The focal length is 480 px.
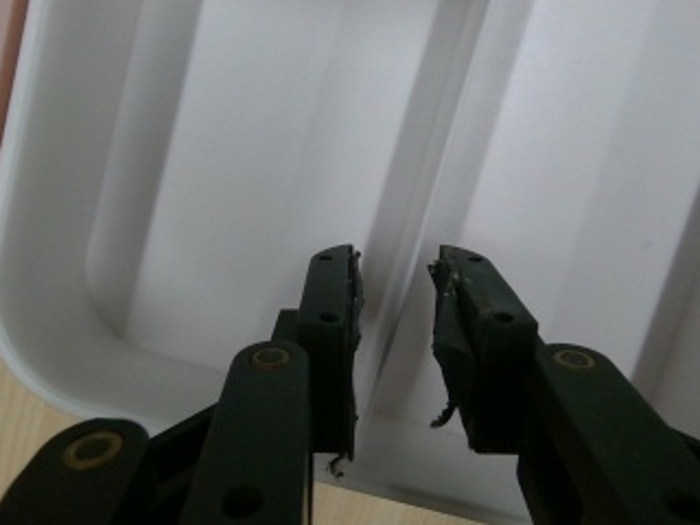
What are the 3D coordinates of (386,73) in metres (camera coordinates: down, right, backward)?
(-0.061, 0.012, -0.154)

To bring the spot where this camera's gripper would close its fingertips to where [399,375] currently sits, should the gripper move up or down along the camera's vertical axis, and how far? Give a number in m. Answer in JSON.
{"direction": "down", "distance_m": 0.030}

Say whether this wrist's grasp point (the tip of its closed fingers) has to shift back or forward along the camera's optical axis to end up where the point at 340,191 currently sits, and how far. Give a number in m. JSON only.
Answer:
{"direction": "forward", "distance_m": 0.045}

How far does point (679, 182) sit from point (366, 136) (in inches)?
4.10

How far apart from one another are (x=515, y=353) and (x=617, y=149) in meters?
0.11

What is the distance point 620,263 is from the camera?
6.20 inches

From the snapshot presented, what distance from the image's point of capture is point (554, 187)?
155 millimetres

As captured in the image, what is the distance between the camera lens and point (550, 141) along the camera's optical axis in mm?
154

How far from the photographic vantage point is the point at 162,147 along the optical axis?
156 mm

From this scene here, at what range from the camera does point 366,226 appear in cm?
15.9

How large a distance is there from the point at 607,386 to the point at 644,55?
133 mm

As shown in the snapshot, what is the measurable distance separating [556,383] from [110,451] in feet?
0.19

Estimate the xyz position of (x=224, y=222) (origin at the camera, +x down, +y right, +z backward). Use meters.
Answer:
(-0.014, -0.042, -0.159)

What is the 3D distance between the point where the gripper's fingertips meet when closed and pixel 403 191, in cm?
5.4

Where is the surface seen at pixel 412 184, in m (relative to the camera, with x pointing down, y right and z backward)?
(-0.026, 0.021, -0.157)

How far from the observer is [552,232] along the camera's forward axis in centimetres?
15.7

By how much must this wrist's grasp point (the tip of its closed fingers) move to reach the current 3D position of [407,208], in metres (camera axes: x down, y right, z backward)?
(-0.025, 0.008, -0.044)

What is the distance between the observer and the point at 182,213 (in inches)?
6.25

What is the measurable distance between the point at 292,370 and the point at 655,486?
4.6 cm

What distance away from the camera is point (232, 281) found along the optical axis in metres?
0.16

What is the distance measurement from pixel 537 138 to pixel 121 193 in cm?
13.5

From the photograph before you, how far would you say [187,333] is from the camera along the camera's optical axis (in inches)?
6.34
